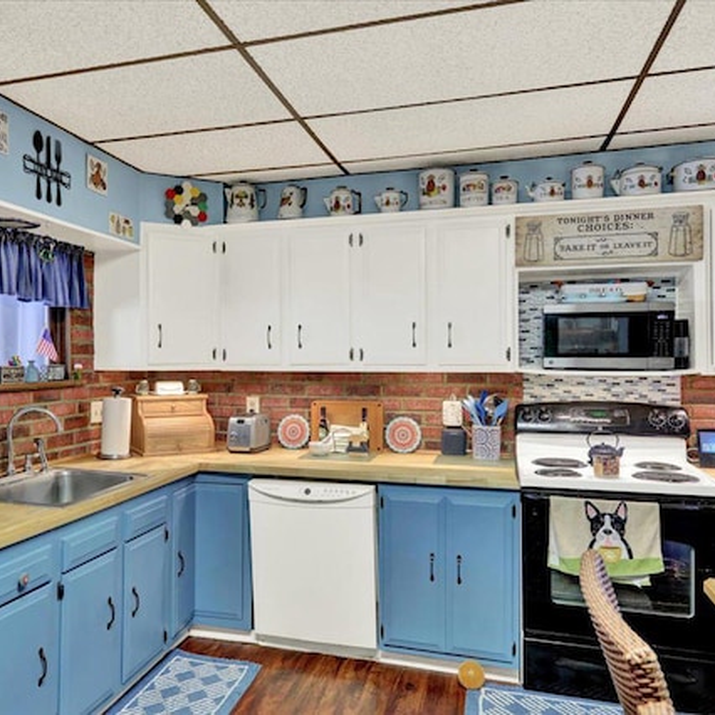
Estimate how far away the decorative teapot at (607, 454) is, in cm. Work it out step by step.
Endpoints: (605, 431), (605, 478)
Physical size ~ 20.1 cm
Size in pixels = 478 - 431 = 47 px
Focal length ~ 620 px
Distance = focal length * physical size / size in pixels = 620 * 20.1 / 47 = 265.1 cm
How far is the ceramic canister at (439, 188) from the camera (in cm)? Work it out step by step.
Endpoints: (436, 167), (436, 209)
Physical size ~ 21.3 cm
Size in pixels = 209 - 167 = 42 px
Distance = focal length * physical size / size in pixels = 620 * 21.3 / 42 = 314.4 cm
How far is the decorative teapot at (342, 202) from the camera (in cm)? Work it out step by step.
Endpoints: (323, 200), (361, 201)
Physical size ~ 20.5 cm
Size in pixels = sqrt((361 - 323)**2 + (201 - 200)**2) = 38 px
Distance = focal length * physical size / size in pixels = 620 * 20.5 / 38 = 334.5 cm
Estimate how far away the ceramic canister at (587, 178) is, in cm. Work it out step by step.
Endpoints: (587, 161), (587, 198)
Physical size ~ 17.8 cm
Size in pixels = 198 - 161 = 37 px
Distance = focal length * physical size / size in pixels = 620 * 17.8 / 37 = 298.3 cm
